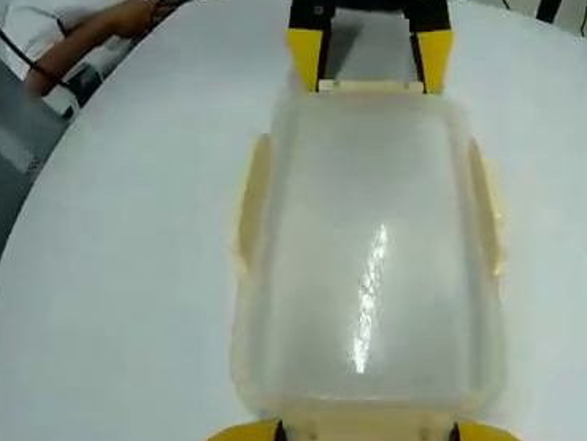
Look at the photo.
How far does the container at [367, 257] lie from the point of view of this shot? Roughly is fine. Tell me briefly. 141 mm or so.
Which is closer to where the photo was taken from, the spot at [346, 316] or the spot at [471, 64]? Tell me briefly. The spot at [346, 316].
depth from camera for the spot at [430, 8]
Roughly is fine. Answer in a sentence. It's 148 mm away.
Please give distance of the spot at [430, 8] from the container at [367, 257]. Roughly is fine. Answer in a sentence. It comes to 142 mm.
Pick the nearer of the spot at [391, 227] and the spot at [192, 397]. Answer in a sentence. The spot at [192, 397] is in front.
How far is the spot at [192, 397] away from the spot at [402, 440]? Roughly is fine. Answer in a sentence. It comes to 87 mm.
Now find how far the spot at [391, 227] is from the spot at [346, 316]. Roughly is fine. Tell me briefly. 46 mm or so.
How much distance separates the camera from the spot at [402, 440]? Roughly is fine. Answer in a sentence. It's about 94 mm away.
